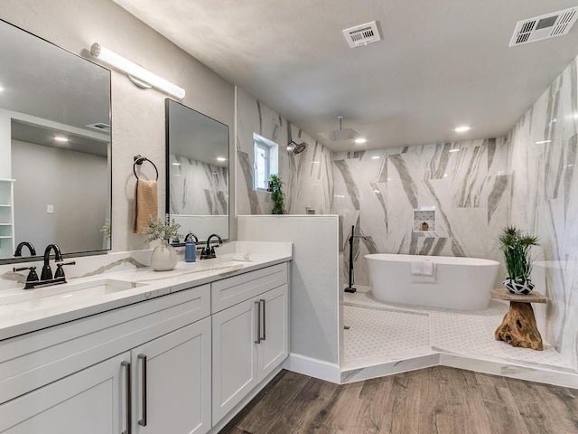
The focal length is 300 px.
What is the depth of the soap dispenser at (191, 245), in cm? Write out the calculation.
Opposite edges: (191, 232), (191, 262)
Physical span ≈ 21.4 cm
Span in pixels = 262 − 232 = 30 px
Depth = focal length × physical span ÷ span in pixels = 300 × 21.4 ÷ 30 = 214.0 cm
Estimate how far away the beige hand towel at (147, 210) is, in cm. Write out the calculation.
Opposite edges: (145, 180), (144, 234)
Physical span ≈ 33.0 cm
Span in pixels = √((145 − 144)² + (234 − 180)²) = 54 px
Depth = focal length × physical span ÷ span in pixels = 300 × 33.0 ÷ 54 = 183.3 cm
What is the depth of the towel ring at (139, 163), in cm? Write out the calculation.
Opposite edges: (138, 154), (138, 178)
Physical span ≈ 14.4 cm
Span in pixels = 178 − 154 = 24 px
Depth = focal length × physical span ÷ span in pixels = 300 × 14.4 ÷ 24 = 180.0 cm
